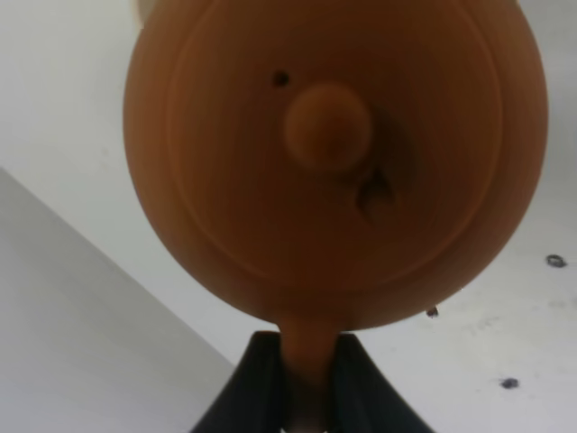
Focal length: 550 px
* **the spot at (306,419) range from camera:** 105mm.
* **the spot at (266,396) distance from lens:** 92mm.
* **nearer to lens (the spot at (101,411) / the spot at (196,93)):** The spot at (196,93).
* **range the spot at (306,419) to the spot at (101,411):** 337mm.
